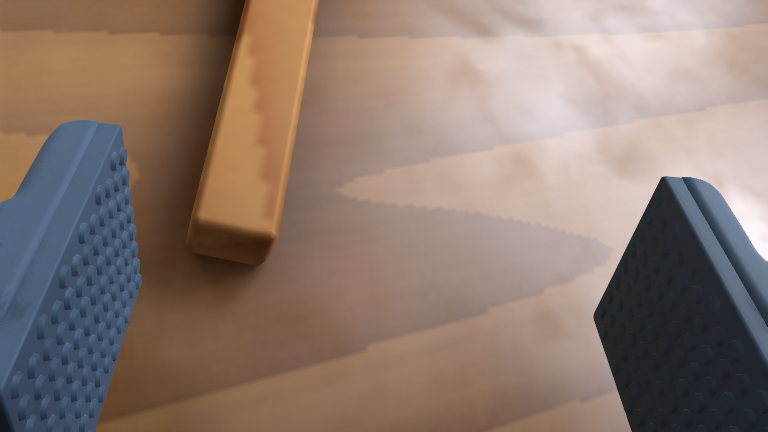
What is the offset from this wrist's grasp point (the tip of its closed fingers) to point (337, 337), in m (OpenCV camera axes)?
(-0.011, 0.024, 0.023)

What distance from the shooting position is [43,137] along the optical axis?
0.15 meters

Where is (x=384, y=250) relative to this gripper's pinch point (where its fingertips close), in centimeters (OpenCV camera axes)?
(-0.1, 0.5, 3.8)

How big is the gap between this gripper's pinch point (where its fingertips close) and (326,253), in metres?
0.04

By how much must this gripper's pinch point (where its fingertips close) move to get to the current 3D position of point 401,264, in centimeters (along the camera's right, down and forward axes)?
(0.3, 0.9, 3.8)

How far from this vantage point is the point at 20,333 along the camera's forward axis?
0.264 feet

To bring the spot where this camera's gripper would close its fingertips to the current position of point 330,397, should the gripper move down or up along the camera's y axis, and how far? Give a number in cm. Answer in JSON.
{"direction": "down", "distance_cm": 3.5}

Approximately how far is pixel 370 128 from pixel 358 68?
0.067 ft

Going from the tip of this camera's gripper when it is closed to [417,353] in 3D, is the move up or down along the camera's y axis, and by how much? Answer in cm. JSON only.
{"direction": "down", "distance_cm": 2.8}

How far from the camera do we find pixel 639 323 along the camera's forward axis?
0.415 ft

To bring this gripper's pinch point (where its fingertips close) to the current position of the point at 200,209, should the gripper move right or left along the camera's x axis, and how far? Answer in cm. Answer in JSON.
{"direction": "left", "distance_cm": 3.8}

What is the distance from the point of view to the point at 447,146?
0.19 m

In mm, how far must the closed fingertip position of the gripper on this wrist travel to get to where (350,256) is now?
36

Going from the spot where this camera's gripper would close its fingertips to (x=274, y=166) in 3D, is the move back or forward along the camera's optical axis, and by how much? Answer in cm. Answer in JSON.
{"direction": "forward", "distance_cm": 2.2}

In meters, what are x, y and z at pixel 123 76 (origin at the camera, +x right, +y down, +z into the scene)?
(-0.063, -0.034, 0.170)

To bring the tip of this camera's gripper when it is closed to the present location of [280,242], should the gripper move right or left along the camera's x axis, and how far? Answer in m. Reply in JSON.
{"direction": "left", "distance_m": 0.024}

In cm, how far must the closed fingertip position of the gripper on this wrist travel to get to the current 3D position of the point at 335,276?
3.5

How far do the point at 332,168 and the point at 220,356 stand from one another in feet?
0.18

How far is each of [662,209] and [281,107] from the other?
0.09 m

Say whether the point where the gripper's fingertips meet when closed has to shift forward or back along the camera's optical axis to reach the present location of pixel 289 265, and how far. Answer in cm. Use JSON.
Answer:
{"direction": "forward", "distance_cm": 2.8}
